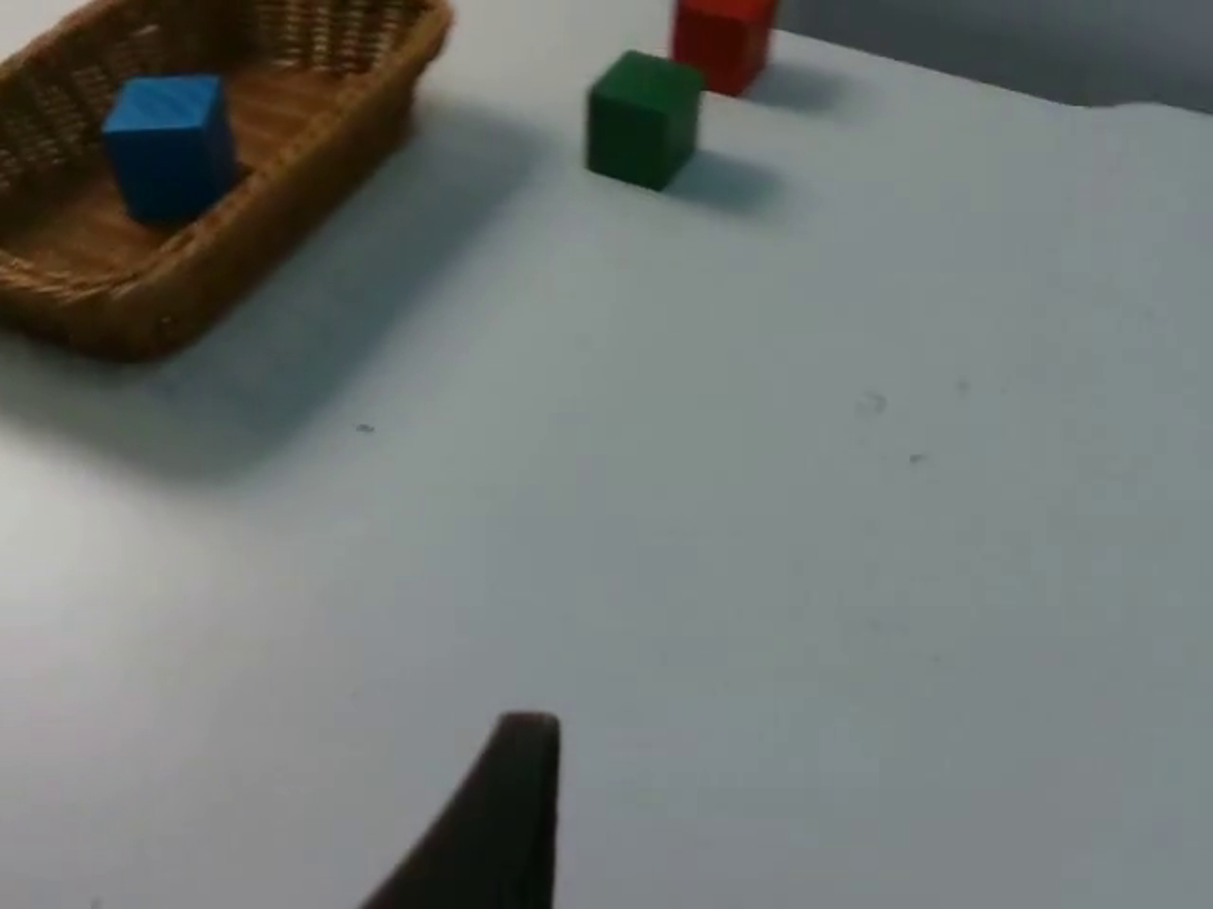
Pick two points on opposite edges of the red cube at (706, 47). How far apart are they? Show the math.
Actual size ≈ 6.0 cm
Endpoints: (673, 47), (768, 47)
Size in the image = 768 - 673 = 95 px
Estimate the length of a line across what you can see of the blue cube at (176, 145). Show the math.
Actual size ≈ 6.4 cm
Endpoints: (109, 160), (233, 133)
Size in the image = sqrt((233 - 109)^2 + (160 - 133)^2) = 127 px
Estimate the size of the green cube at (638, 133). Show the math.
Actual size ≈ 6.9 cm
Endpoints: (626, 180), (659, 57)
Size in the image = sqrt((659 - 626)^2 + (180 - 57)^2) = 127 px
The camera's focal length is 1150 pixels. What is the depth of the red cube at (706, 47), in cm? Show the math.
Distance = focal length * actual size / size in the image = 1150 * 6.0 / 95 = 72.6 cm
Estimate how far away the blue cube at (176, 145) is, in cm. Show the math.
Distance = focal length * actual size / size in the image = 1150 * 6.4 / 127 = 58.0 cm
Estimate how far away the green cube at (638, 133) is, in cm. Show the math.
Distance = focal length * actual size / size in the image = 1150 * 6.9 / 127 = 62.5 cm
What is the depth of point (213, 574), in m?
0.48
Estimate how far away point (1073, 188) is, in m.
0.66
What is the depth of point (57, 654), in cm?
45.3
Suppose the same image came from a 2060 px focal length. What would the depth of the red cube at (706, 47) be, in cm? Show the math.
Distance = focal length * actual size / size in the image = 2060 * 6.0 / 95 = 130.1 cm
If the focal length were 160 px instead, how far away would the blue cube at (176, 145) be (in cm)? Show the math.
Distance = focal length * actual size / size in the image = 160 * 6.4 / 127 = 8.1 cm
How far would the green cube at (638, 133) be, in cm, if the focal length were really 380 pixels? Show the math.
Distance = focal length * actual size / size in the image = 380 * 6.9 / 127 = 20.6 cm
